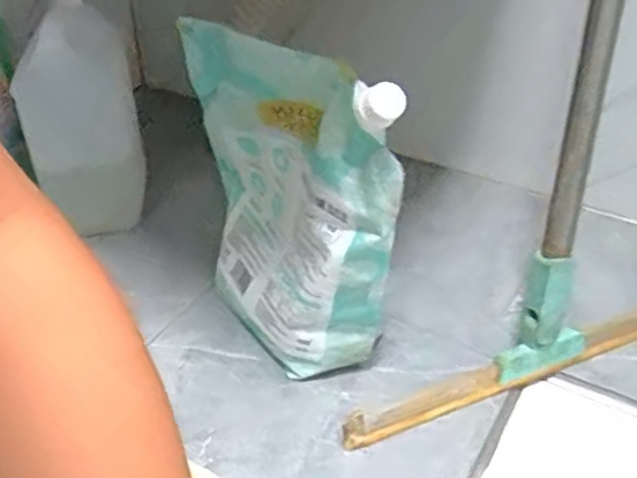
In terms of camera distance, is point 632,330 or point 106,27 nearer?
point 632,330

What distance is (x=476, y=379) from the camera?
57.6 centimetres

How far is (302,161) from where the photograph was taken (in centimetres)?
54.0

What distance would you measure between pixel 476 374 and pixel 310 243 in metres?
0.179

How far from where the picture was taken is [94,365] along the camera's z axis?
21.5cm

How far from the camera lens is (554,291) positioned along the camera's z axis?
0.562 m

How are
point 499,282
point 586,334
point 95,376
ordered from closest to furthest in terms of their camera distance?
point 95,376, point 586,334, point 499,282

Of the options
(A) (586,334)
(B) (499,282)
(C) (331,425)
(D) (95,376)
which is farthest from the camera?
(B) (499,282)

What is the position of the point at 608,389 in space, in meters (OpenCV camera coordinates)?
(0.241, 0.126, 0.596)

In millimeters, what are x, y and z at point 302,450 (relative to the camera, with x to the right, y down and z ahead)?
(-13, 166, 537)

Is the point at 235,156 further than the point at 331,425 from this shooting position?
Yes

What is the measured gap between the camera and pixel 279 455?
53.4 cm

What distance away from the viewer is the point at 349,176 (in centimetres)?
48.6

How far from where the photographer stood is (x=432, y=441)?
545 millimetres

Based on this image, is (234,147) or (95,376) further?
(234,147)

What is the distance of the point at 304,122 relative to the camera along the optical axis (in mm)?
514

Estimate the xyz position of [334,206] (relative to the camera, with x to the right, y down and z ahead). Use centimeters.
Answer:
(1.1, -2.4, 50.3)

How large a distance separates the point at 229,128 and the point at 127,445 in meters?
0.420

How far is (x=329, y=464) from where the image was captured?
528mm

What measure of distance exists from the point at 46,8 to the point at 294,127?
34.1 centimetres

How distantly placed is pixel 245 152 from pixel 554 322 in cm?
29.4

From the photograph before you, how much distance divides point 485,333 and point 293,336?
0.190 meters

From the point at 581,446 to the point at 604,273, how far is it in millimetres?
193
